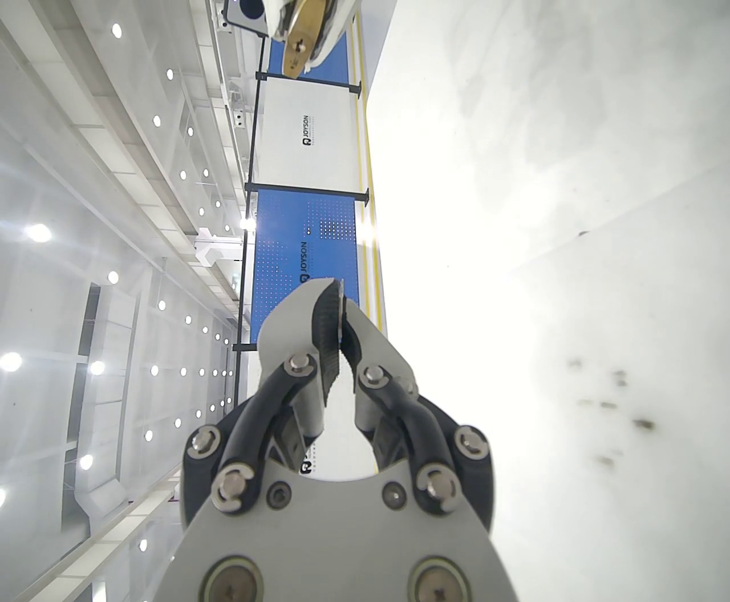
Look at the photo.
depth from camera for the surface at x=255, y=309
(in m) 2.183 metres
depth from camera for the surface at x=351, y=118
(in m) 2.852 metres
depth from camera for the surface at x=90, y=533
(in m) 3.146 metres
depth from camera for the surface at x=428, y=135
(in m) 0.359 metres
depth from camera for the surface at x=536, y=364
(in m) 0.193 metres
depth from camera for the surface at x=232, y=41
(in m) 4.448 metres
